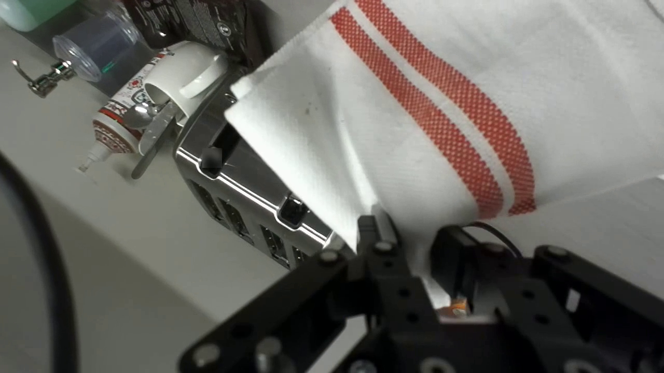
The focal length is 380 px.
[INFO] the spot at pixel (511, 141)-the spot at pixel (305, 234) closer to camera: The spot at pixel (511, 141)
[INFO] the spot at pixel (376, 119) distance from lens: 0.171m
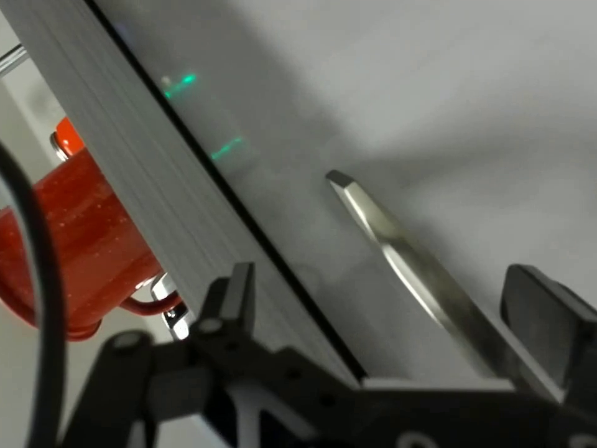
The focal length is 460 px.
[INFO] the spot at pixel (15, 226)-the spot at pixel (145, 196) closer to camera: The spot at pixel (145, 196)
[INFO] the spot at pixel (180, 163) distance from lens: 0.194m
